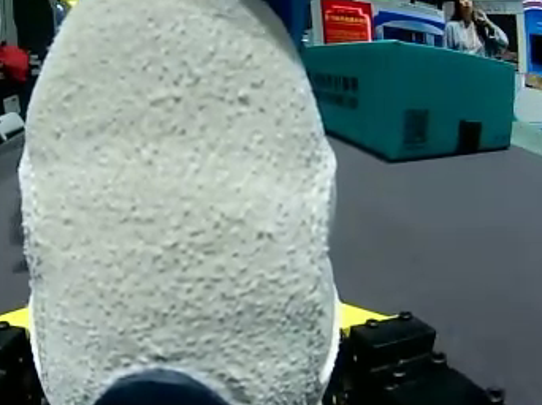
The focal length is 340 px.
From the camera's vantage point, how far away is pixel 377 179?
0.329 m

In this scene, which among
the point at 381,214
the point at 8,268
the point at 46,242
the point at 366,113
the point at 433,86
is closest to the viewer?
the point at 46,242

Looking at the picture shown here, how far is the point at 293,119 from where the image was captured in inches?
2.40

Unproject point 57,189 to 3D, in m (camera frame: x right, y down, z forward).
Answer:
(-0.037, -0.002, 0.050)

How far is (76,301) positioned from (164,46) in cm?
4.8

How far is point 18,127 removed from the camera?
1.729 meters

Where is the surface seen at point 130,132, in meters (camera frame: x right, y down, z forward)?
(-0.023, -0.012, 0.052)

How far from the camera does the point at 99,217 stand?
0.051 metres

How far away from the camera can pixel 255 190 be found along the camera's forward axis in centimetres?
5.7

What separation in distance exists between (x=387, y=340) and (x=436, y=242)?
6.50 inches

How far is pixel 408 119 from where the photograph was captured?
0.370 meters

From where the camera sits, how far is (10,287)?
0.148 meters

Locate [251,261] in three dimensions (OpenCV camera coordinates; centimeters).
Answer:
(-0.3, 1.0, 5.6)

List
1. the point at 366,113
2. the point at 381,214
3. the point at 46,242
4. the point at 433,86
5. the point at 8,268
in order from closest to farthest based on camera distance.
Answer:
the point at 46,242
the point at 8,268
the point at 381,214
the point at 433,86
the point at 366,113

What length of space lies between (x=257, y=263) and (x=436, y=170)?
0.368 metres

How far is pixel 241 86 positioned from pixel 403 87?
0.356m

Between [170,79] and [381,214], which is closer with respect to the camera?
[170,79]

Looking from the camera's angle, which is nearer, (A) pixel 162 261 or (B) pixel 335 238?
(A) pixel 162 261

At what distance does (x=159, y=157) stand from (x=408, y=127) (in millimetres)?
379

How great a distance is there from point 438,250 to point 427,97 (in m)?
0.240

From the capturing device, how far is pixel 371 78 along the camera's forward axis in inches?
15.50

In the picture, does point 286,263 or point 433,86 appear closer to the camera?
point 286,263

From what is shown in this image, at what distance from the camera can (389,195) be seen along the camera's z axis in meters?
0.293
